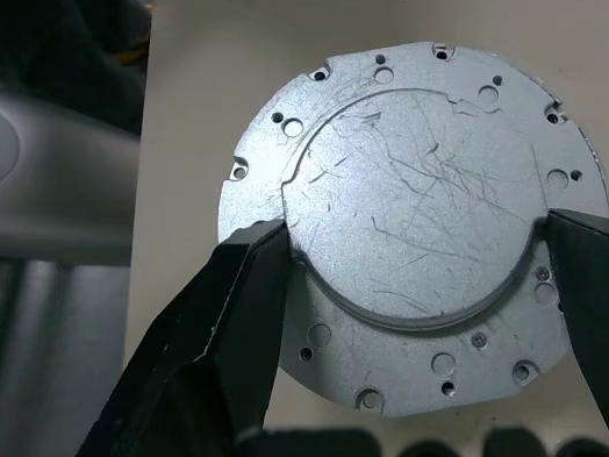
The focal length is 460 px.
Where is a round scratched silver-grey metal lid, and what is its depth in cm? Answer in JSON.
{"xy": [413, 162], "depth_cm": 10.2}
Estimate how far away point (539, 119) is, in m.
0.106
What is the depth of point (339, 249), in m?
0.097
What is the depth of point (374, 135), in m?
0.104
